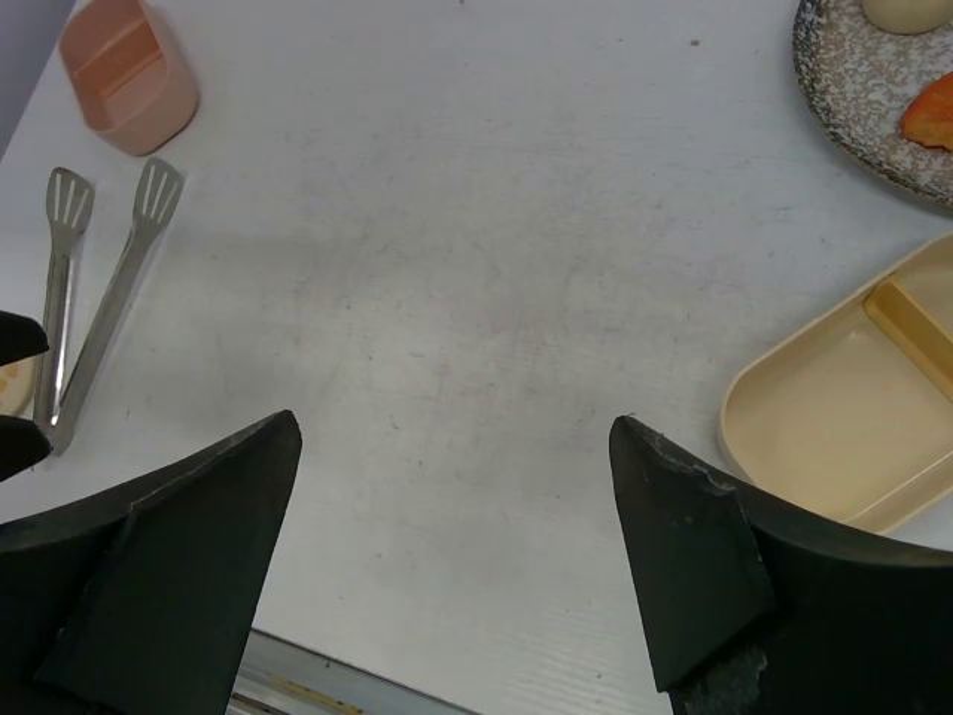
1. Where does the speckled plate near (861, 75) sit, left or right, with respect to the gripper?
right
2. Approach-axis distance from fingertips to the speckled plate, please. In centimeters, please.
around 30.6 centimeters
